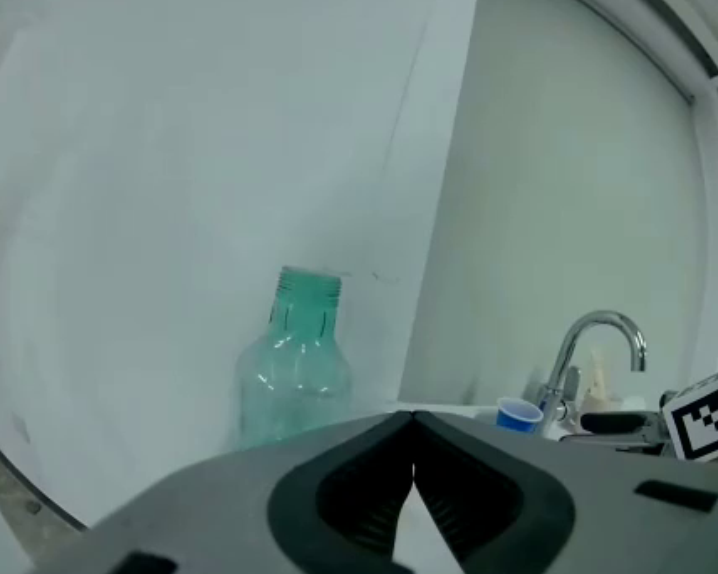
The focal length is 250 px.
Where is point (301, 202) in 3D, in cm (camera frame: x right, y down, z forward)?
(-8.9, -12.6, 37.4)

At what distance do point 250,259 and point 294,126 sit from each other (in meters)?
0.218

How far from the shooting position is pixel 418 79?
1.191 feet

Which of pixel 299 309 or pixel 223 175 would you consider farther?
pixel 223 175

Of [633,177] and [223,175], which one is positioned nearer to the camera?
[223,175]

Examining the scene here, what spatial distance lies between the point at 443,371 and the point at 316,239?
39.8 cm

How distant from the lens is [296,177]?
0.372 meters

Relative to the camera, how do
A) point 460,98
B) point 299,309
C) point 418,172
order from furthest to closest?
1. point 460,98
2. point 418,172
3. point 299,309

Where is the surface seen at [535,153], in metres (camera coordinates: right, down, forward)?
(0.464, -0.372, 0.532)

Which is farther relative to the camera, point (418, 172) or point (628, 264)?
point (628, 264)

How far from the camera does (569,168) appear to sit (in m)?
0.535

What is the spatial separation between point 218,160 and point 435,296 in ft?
1.576

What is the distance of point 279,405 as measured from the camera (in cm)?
22.5

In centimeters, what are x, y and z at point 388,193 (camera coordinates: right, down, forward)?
(4.2, -14.3, 37.2)

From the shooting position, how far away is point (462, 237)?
53.2cm

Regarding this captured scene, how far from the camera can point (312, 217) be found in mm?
374

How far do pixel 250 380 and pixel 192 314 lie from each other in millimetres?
227

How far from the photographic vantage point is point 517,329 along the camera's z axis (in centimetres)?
53.5

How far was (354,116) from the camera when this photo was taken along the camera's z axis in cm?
36.7

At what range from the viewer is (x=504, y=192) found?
0.533 metres

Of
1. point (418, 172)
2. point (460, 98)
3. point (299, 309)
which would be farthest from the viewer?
point (460, 98)

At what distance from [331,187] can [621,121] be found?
1.127 meters

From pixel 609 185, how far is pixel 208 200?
1062 mm
